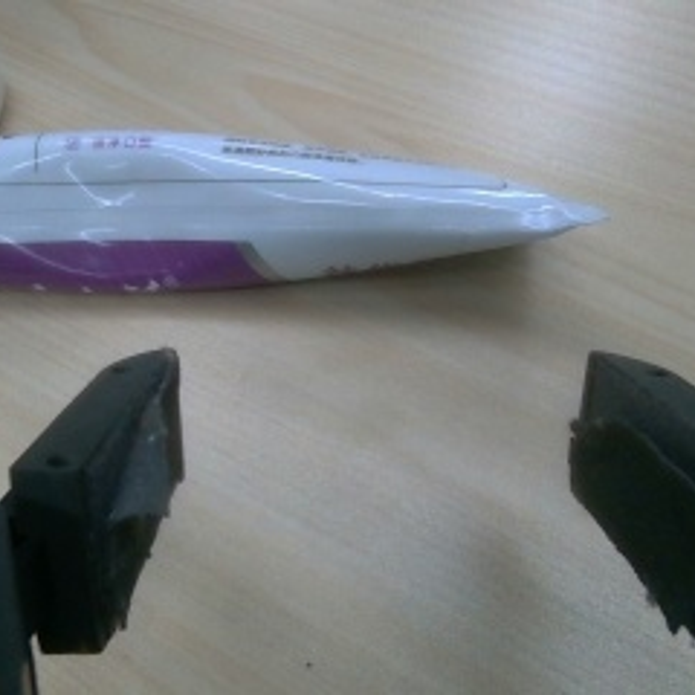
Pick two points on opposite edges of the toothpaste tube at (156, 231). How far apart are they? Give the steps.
Real span: about 3.5 cm
Edges: (156, 134), (156, 288)
Span in pixels = 288 - 134 = 154 px
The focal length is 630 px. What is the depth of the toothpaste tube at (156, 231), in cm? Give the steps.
Distance = focal length * real span / span in pixels = 630 * 3.5 / 154 = 14.3 cm
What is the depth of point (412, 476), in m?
0.136
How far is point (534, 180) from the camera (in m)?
0.177
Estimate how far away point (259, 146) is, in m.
0.143
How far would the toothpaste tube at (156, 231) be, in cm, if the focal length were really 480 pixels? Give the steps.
Distance = focal length * real span / span in pixels = 480 * 3.5 / 154 = 10.9 cm
